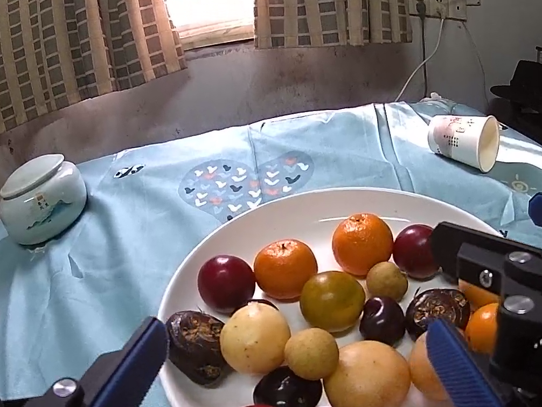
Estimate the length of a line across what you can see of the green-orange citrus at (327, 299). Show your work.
Actual size ≈ 3.9 cm
Edges: (301, 291), (362, 310)
Size in pixels = √((362 − 301)² + (310 − 291)²) = 64 px
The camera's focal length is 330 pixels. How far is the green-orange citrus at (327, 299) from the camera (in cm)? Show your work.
Distance = focal length × actual size / size in pixels = 330 × 3.9 / 64 = 20.1 cm
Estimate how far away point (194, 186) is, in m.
0.397
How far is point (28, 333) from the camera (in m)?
0.214
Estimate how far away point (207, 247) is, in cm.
25.3
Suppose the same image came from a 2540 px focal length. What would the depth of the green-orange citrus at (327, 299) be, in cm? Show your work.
Distance = focal length × actual size / size in pixels = 2540 × 3.9 / 64 = 154.8 cm
